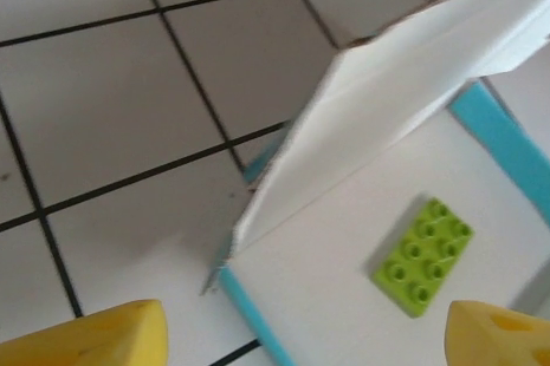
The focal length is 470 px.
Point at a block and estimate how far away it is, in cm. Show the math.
Pixel: (424, 255)
Edge pixels: (399, 238), (447, 274)
Size in the image = sqrt((447 - 399)^2 + (274 - 238)^2) = 60 px
Real size: about 3.2 cm
Distance from the camera = focal length * real size / size in the image = 470 * 3.2 / 60 = 25.1 cm
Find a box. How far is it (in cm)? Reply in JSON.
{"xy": [325, 305], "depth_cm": 23.9}
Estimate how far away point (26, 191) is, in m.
0.22
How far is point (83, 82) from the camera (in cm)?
25.5
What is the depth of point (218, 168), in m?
0.26
